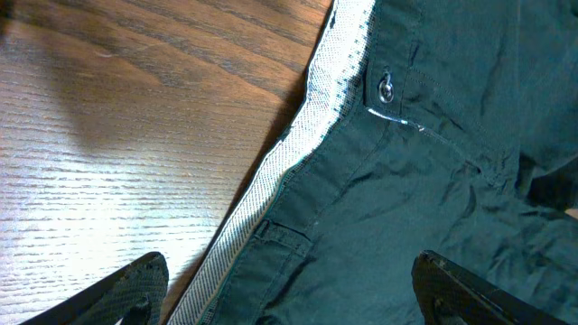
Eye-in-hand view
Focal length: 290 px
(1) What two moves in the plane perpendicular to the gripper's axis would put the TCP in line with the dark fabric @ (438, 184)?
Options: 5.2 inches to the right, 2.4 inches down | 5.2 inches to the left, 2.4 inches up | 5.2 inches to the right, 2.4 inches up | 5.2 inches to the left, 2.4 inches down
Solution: 5.2 inches to the right, 2.4 inches down
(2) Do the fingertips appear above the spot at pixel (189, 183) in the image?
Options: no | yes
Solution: no
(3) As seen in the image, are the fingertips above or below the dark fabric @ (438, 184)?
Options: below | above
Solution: below
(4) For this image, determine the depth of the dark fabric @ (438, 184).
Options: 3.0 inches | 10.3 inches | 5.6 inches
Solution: 10.3 inches
